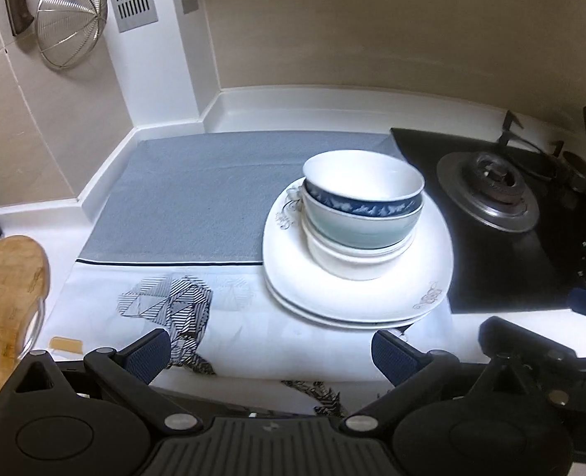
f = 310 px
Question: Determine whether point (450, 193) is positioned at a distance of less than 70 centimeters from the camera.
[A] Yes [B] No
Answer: A

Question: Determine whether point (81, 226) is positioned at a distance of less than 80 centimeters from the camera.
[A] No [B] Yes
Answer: B

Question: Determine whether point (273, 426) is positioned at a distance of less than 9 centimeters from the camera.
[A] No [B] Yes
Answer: B

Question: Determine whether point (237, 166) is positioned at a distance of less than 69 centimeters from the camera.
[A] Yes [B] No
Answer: A

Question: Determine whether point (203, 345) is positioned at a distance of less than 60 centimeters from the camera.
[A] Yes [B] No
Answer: A

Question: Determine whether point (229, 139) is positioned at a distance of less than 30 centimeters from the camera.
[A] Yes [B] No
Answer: B

